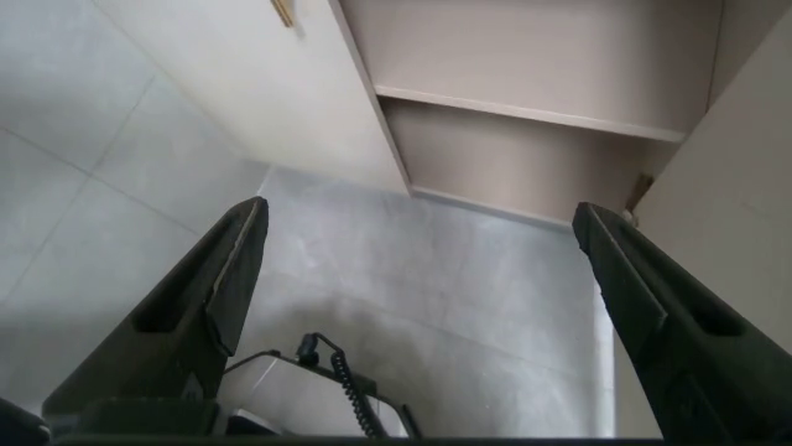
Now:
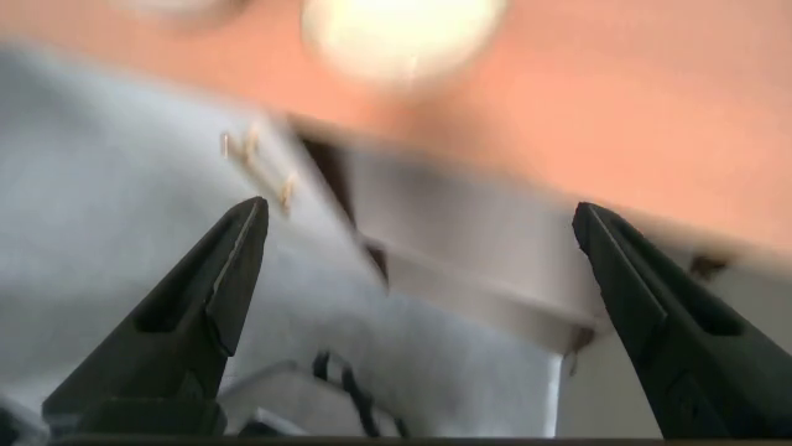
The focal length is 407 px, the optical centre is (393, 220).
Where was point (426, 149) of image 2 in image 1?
out of view
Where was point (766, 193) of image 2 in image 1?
out of view
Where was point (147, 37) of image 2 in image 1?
out of view
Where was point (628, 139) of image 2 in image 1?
out of view
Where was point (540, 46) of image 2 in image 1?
out of view
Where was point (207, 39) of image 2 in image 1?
out of view
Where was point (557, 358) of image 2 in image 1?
hidden
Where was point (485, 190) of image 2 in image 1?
[513, 24]
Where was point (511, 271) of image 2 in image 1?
[553, 98]
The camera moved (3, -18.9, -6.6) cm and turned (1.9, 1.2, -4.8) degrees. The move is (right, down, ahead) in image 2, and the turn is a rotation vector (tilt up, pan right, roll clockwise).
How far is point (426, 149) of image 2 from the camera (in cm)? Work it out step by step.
In image 1: out of view, so can't triangulate
Depth ≈ 25.0 cm
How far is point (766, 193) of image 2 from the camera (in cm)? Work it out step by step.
In image 1: out of view, so can't triangulate
Depth ≈ 20.8 cm
